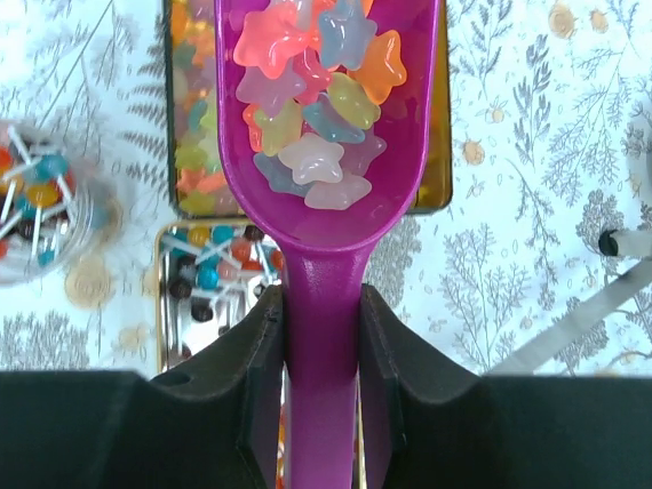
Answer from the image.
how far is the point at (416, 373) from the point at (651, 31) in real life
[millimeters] 466 mm
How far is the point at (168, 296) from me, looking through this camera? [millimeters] 283 mm
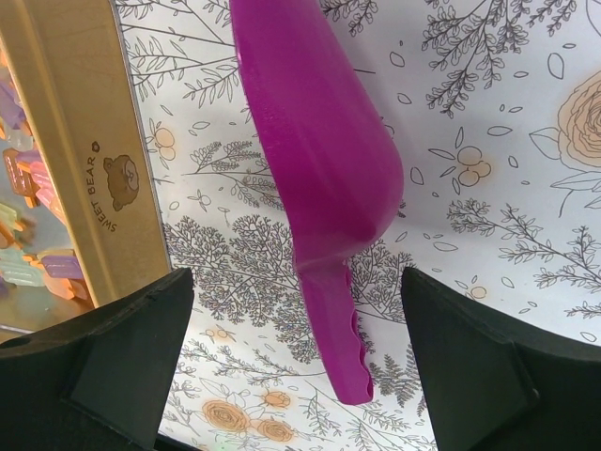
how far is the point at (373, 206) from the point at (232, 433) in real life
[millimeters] 259 mm
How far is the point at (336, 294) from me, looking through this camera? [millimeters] 178 mm
